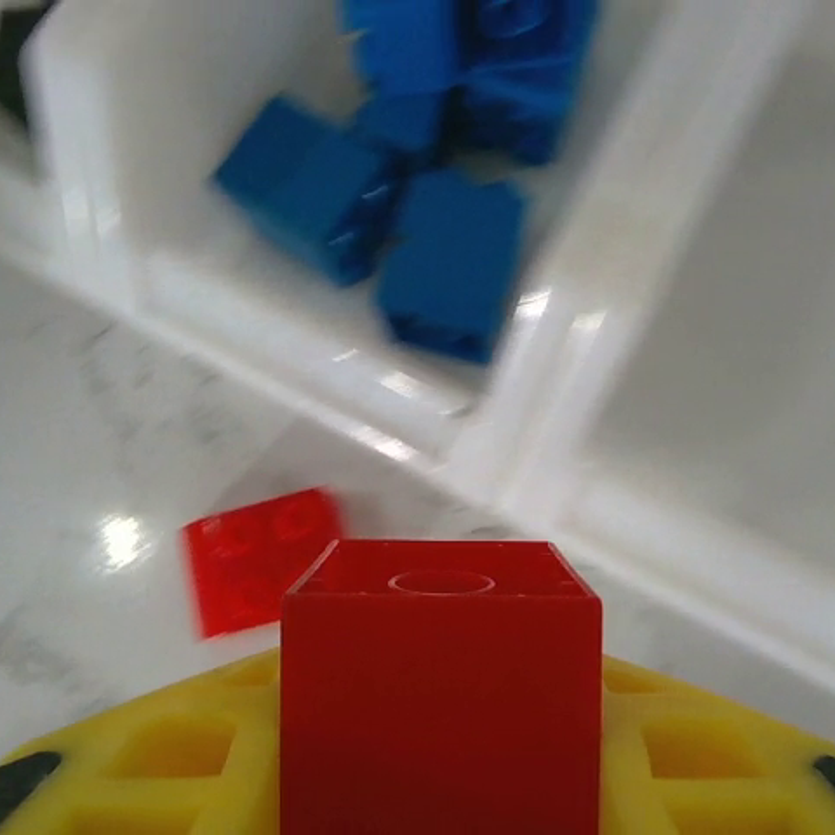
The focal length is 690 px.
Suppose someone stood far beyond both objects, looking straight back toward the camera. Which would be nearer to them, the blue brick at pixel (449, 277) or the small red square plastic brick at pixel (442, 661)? the blue brick
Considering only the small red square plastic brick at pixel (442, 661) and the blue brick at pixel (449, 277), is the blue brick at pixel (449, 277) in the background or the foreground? the background
